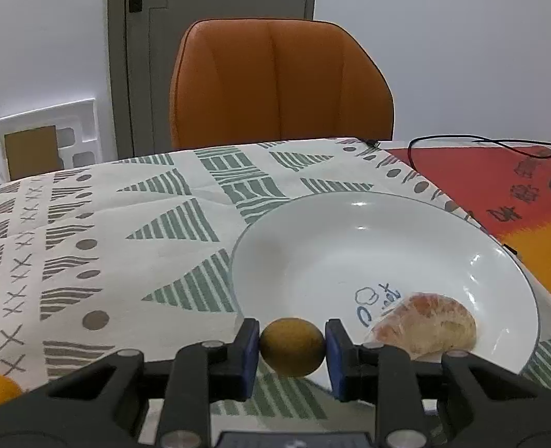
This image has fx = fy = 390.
What distance separates the point at <174, 379> from the camera?
=> 0.080m
Please tell me whether the point at <44, 65> or the point at <205, 310> is farther from the camera.
=> The point at <44, 65>
the point at <43, 216> further than 0.21m from cam
=> Yes
What is the depth value of the point at <328, 234>?
=> 0.298m
